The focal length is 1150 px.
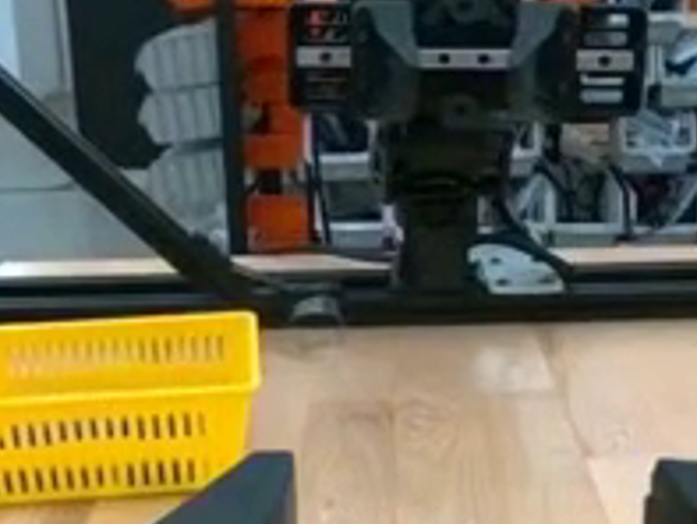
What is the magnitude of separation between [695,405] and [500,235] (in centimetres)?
22.4

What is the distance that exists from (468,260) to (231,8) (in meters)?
2.261

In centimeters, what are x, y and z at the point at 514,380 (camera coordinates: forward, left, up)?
(66.0, -9.6, -6.9)

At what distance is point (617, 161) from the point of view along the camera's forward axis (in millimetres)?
2364

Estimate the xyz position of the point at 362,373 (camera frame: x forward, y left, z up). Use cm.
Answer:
(68.1, -0.8, -6.7)

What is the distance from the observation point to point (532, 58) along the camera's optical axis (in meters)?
0.555

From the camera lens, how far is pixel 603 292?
0.763 metres

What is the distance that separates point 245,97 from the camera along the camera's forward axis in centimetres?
297.4

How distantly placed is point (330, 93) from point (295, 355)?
0.181m

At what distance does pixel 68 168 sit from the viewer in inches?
29.59

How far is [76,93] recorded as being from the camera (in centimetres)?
445.3

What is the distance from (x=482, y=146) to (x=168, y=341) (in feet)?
0.801

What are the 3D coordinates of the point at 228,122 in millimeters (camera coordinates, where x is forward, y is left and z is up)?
(2956, 308, 356)

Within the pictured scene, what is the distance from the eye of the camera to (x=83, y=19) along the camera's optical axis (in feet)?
14.367

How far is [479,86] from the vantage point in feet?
1.934

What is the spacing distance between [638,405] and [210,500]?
0.558 m

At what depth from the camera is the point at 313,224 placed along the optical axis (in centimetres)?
291.2

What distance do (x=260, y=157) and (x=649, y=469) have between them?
2.504 m
